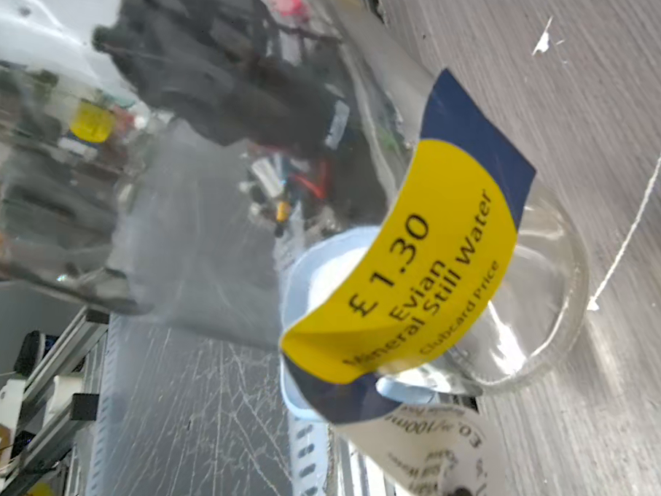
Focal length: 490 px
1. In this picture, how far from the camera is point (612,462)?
~169 millimetres
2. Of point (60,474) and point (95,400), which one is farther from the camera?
Point (60,474)
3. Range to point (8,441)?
~836 millimetres
